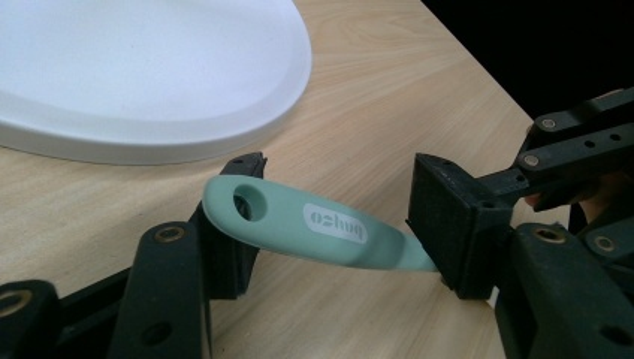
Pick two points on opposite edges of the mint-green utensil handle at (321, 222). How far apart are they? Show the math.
True size: about 1.7 cm
Edge pixels: (311, 258), (328, 199)
Apparent size = sqrt((328 - 311)^2 + (258 - 199)^2) = 61 px
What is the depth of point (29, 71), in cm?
10.5
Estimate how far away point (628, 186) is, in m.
0.133
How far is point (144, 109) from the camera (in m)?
0.119
